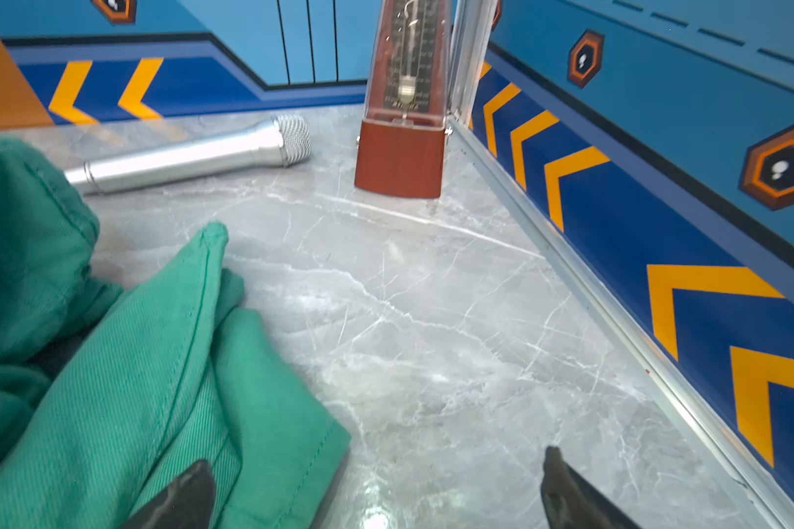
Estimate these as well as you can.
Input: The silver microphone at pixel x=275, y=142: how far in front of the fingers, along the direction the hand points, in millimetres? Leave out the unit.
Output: 311
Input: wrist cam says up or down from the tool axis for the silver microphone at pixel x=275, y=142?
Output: up
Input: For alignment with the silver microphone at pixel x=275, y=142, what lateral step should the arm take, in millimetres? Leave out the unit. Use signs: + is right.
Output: -111
